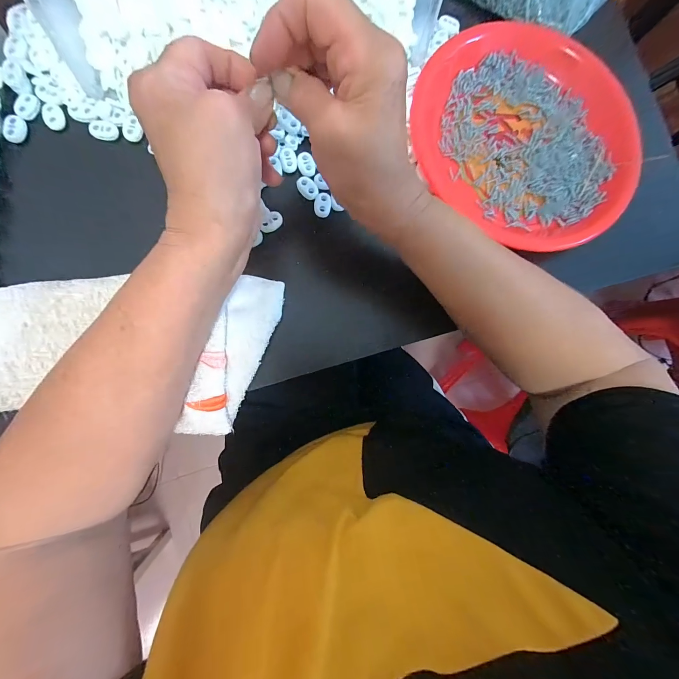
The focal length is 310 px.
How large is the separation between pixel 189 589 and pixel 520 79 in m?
0.533

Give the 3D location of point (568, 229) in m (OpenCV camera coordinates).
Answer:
(0.224, -0.109, 0.302)

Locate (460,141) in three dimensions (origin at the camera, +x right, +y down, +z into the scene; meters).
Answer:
(0.120, -0.198, 0.305)

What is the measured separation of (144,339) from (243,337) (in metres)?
0.080

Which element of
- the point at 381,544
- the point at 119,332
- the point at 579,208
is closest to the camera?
the point at 119,332

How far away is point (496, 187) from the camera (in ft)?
1.004

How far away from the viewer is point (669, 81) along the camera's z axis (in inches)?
21.97

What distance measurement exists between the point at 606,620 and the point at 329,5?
311mm

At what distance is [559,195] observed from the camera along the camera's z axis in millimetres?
308

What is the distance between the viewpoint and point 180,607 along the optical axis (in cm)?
18.4

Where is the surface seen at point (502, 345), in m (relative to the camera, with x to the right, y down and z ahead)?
(0.130, 0.004, 0.245)

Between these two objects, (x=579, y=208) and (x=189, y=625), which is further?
(x=579, y=208)

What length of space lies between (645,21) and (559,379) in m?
0.754

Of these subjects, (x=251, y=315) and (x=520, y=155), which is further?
(x=520, y=155)

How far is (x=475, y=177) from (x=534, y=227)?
0.077 meters

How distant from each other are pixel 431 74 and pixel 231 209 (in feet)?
0.868

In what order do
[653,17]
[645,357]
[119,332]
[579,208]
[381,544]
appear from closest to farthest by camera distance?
[119,332]
[381,544]
[645,357]
[579,208]
[653,17]

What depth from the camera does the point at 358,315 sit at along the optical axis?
303 mm

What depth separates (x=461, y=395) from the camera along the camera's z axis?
992 mm

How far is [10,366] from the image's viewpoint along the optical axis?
0.688 feet

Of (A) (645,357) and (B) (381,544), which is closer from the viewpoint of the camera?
(B) (381,544)

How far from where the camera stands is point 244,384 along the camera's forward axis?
0.815ft

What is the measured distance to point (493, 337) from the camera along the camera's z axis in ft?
0.800
